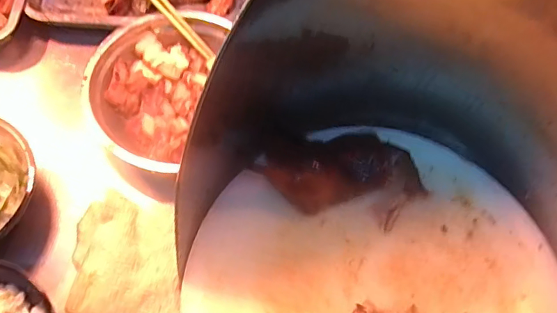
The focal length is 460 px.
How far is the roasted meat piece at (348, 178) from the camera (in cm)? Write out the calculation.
Endpoints: (264, 158), (427, 193)
True size ≈ 18.4 cm
Apparent size = √((427 - 264)² + (193 - 158)²) = 167 px
Depth = focal length · true size / apparent size = 460 · 18.4 / 167 = 50.7 cm
